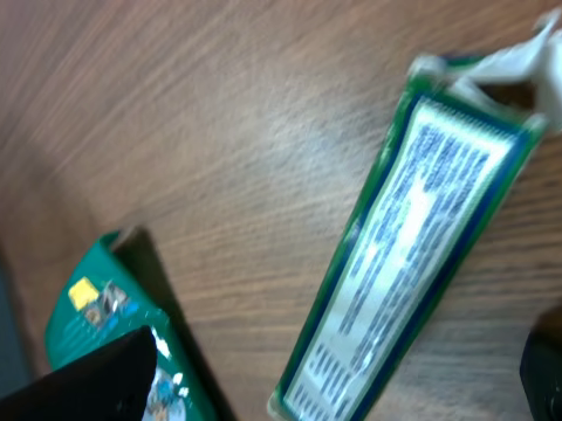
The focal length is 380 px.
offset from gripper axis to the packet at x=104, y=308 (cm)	left by 12.3 and down by 5.8
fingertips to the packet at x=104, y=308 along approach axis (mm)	85
